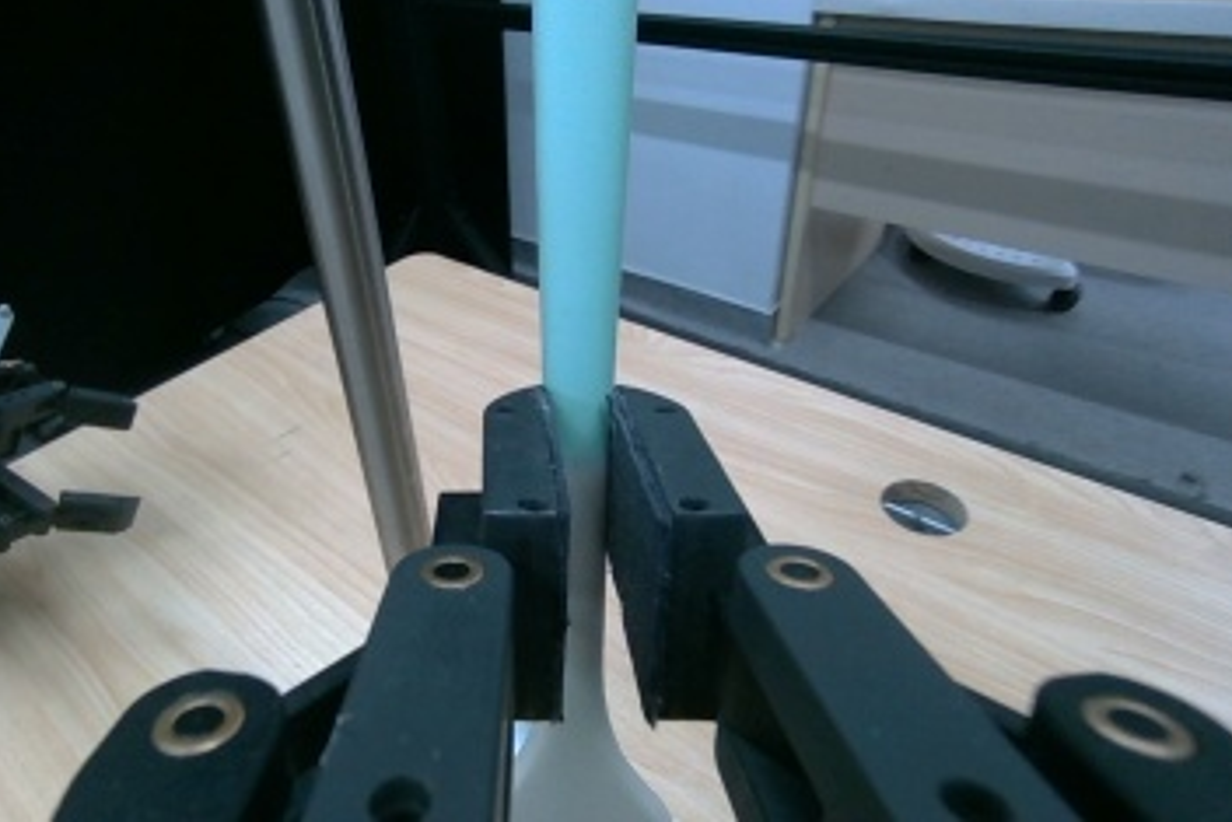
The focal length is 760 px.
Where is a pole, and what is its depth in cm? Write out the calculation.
Pixel: (341, 281)
Edge pixels: (318, 277), (384, 265)
Span in pixels = sqrt((384 - 318)^2 + (277 - 265)^2) = 67 px
Actual span: about 1.8 cm
Distance = focal length * actual span / span in pixels = 760 * 1.8 / 67 = 20.4 cm
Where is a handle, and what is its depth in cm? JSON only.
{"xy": [582, 194], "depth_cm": 8.5}
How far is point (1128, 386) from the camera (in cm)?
151.5
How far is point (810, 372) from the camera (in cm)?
163.2
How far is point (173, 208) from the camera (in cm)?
159.5
